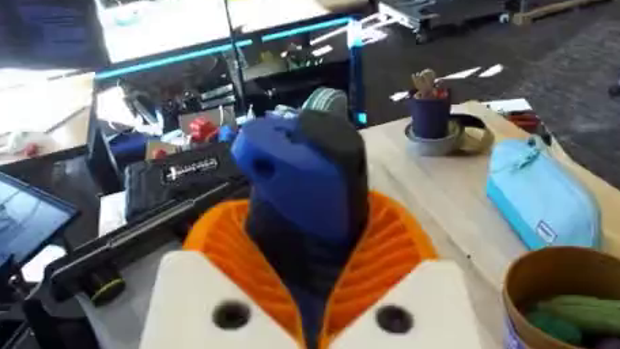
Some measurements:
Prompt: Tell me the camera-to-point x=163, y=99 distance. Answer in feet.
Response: around 8.9 feet

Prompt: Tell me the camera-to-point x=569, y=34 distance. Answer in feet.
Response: around 12.1 feet

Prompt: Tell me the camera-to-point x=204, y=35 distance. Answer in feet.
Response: around 7.1 feet

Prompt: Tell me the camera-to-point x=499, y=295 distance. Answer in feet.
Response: around 2.0 feet

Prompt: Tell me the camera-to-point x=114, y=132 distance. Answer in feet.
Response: around 8.3 feet

